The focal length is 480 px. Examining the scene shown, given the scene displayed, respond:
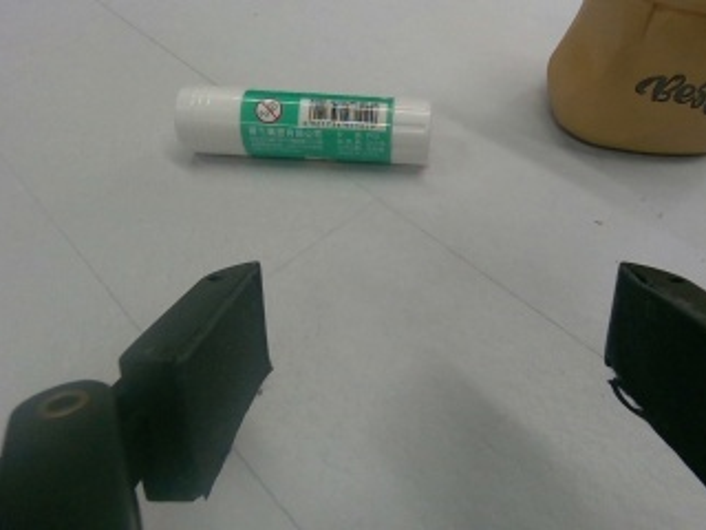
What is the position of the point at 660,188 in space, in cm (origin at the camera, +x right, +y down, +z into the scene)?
(12.4, -3.1, 18.2)

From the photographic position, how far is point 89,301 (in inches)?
6.27

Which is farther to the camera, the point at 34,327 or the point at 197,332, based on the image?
the point at 34,327

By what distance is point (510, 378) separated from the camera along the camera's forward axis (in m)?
0.14

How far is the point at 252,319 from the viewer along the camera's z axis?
0.301 feet

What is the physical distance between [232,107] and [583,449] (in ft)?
0.54

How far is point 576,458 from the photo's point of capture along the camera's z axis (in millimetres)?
122

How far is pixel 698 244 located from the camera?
0.16 meters

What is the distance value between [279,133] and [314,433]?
11.0 cm

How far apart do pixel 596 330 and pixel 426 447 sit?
6.6 cm

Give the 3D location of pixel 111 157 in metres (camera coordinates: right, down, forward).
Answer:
(-0.098, -0.044, 0.203)

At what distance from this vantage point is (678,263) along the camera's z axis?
6.27 inches

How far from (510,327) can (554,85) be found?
0.12 metres

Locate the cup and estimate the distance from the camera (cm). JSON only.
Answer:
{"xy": [678, 71], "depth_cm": 16.1}

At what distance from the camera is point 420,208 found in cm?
18.0

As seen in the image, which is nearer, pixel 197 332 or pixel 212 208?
pixel 197 332

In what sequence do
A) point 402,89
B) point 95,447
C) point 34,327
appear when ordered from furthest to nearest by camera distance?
point 402,89
point 34,327
point 95,447

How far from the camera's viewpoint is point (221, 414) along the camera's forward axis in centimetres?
7.8

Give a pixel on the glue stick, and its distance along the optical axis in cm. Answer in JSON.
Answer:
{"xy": [303, 126], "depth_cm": 18.1}
